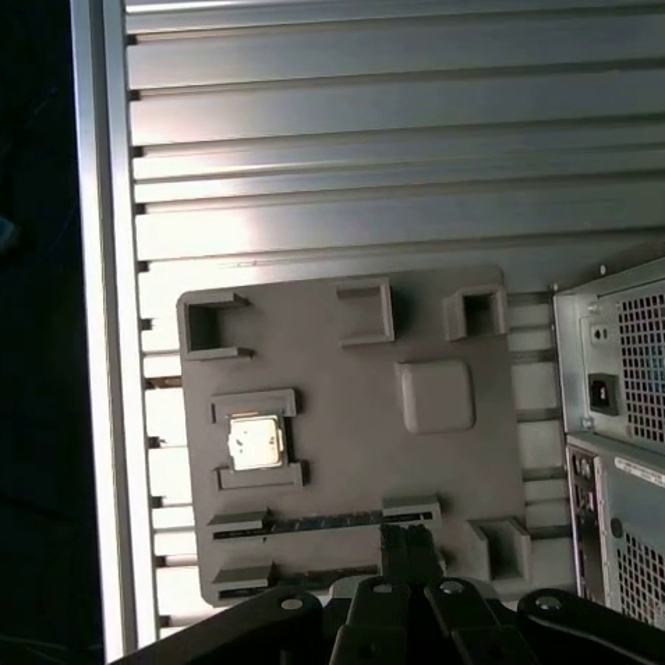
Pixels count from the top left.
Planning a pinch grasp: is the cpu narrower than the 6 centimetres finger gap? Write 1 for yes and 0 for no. 1
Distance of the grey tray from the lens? 36.8 centimetres
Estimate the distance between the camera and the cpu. 35.3 centimetres
